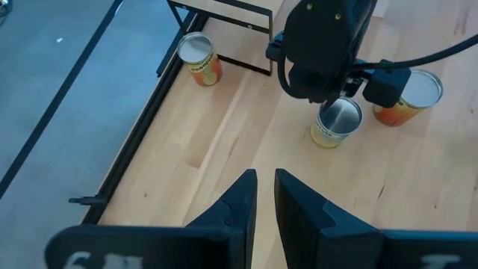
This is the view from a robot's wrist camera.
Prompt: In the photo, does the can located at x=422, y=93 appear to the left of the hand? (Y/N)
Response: N

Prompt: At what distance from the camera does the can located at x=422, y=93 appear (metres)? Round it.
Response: 0.38

